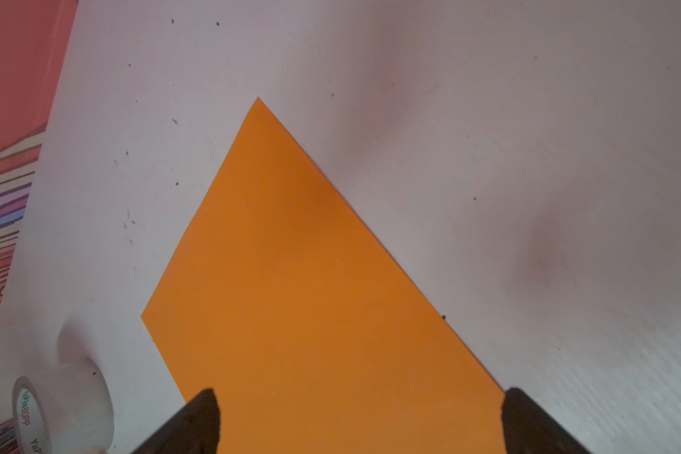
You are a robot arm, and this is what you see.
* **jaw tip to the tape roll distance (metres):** 0.344
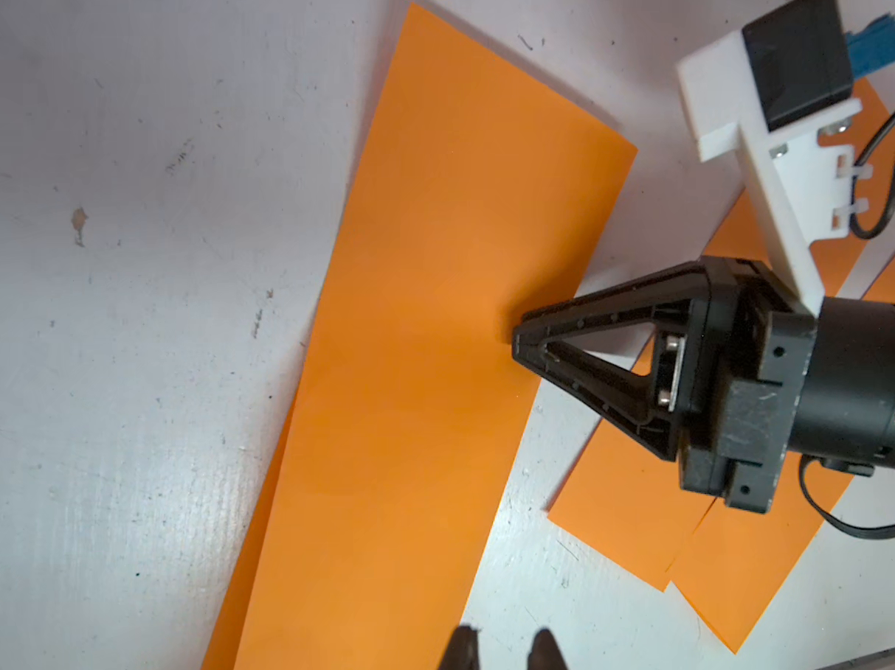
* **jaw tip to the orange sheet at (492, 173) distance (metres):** 0.170
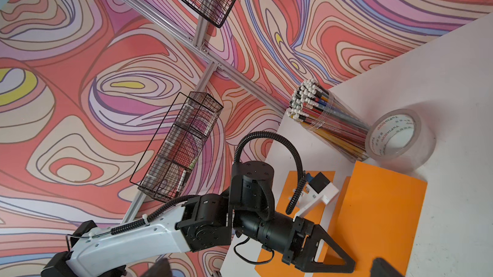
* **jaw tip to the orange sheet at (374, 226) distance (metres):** 0.278
